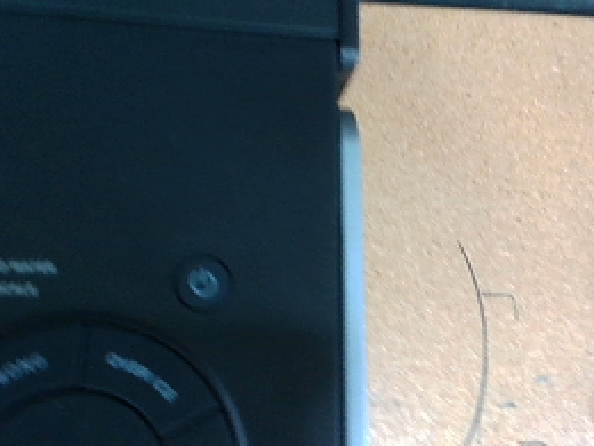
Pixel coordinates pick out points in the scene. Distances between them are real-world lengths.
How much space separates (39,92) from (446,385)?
0.372 m

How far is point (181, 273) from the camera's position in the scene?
0.151m

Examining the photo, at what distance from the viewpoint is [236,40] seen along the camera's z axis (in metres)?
0.172

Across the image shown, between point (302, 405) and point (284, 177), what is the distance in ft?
0.168

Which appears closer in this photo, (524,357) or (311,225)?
(311,225)

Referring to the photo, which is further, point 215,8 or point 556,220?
point 556,220

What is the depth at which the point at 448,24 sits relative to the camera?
55.0 centimetres

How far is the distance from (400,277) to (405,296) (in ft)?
0.042

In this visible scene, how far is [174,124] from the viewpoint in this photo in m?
0.162

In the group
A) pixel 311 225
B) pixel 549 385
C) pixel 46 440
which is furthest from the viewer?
pixel 549 385

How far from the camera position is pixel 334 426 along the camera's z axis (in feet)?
0.483

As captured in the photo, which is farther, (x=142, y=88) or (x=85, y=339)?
(x=142, y=88)

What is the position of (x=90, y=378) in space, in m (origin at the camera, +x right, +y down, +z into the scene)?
(-0.041, 0.031, 0.140)

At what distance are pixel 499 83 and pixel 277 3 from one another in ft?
1.317

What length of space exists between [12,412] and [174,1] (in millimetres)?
102

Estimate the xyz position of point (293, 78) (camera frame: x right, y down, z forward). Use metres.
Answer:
(-0.001, -0.035, 0.171)

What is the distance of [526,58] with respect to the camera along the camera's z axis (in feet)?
1.812

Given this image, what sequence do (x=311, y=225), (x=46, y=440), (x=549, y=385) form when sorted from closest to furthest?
(x=46, y=440), (x=311, y=225), (x=549, y=385)

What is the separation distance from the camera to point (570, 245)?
20.12 inches

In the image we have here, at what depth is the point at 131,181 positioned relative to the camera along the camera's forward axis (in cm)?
15.5

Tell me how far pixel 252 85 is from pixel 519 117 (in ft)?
1.350

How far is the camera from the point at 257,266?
15.4 cm

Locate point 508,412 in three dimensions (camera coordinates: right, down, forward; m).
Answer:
(0.139, 0.125, 0.468)
